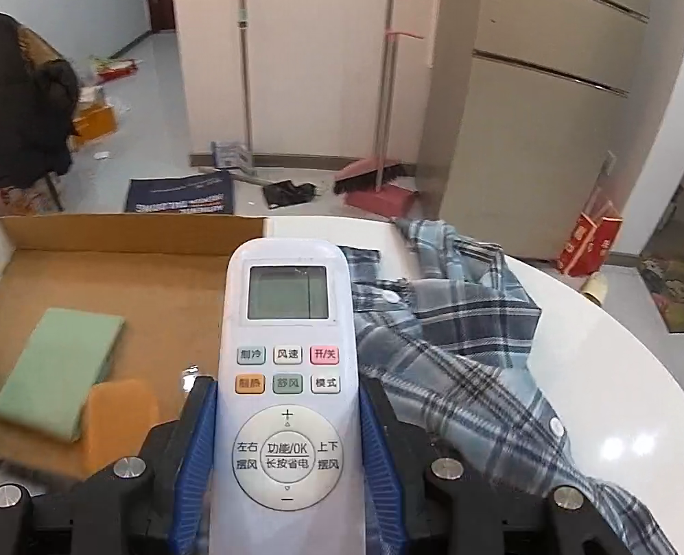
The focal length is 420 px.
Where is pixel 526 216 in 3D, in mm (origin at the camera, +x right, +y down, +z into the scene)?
(630, -202, 1325)

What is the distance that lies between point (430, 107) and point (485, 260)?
131.6cm

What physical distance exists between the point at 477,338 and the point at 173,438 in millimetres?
215

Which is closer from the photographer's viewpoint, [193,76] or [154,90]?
[193,76]

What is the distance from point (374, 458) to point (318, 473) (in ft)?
0.057

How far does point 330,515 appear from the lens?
0.097m

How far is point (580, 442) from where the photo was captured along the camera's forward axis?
242mm

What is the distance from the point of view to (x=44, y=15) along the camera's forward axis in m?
1.819

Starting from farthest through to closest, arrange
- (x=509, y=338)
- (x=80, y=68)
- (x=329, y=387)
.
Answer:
1. (x=80, y=68)
2. (x=509, y=338)
3. (x=329, y=387)

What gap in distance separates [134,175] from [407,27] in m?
1.292

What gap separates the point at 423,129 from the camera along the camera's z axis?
1569 millimetres

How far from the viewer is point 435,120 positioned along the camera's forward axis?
137.9 cm

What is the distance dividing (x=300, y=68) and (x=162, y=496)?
158.2 centimetres

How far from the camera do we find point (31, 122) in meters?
1.035

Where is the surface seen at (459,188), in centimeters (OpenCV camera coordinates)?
(37.0, -27.5, 126.2)

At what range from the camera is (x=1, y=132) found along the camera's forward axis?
0.975m

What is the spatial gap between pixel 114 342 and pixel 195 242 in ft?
0.309

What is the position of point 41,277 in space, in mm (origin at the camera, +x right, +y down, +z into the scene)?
(-239, -1, 276)

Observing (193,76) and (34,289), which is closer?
(34,289)

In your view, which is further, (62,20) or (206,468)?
(62,20)

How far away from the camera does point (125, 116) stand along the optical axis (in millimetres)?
2084

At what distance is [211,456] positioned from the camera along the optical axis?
0.329 ft

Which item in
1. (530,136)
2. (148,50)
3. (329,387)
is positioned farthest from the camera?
(148,50)
